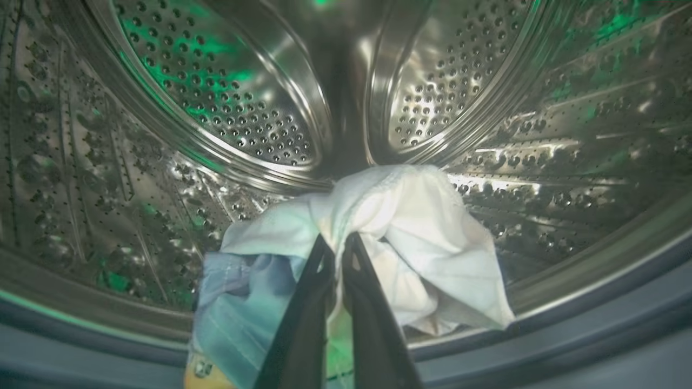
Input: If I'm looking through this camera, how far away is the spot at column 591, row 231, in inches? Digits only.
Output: 9
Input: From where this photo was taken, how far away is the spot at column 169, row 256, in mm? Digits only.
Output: 258
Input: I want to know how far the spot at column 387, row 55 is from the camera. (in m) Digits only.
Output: 0.30
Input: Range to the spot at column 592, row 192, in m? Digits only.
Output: 0.23
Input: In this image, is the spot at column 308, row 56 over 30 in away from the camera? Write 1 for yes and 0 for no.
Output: 0
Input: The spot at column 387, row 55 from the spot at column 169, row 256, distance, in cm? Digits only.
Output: 31
